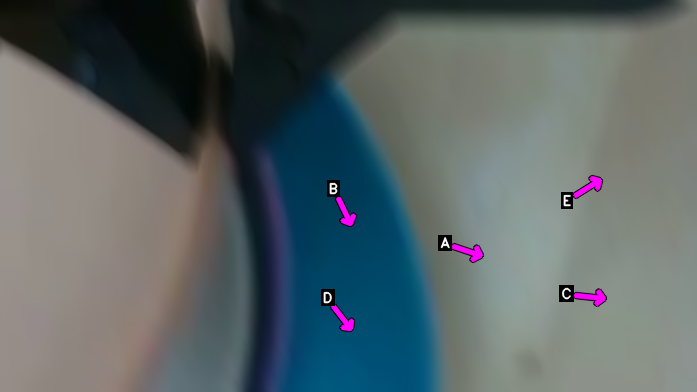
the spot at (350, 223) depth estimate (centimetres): 15.5
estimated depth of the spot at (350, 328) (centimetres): 15.7
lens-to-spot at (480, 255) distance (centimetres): 16.2
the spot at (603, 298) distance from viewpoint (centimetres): 15.2
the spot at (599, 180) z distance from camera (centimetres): 15.1
